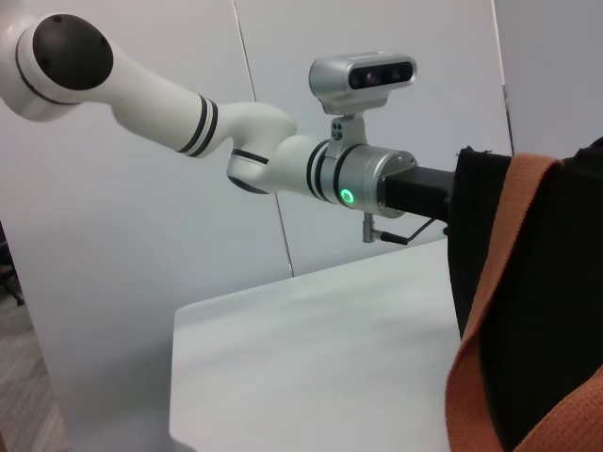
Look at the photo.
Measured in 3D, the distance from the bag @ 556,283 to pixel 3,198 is 776 mm.
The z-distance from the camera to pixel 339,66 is 481 mm.
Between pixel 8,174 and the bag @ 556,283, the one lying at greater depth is pixel 8,174.
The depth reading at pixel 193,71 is 847 mm.
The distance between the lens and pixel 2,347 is 2821 mm.
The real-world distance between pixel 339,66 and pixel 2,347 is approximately 2885 mm.
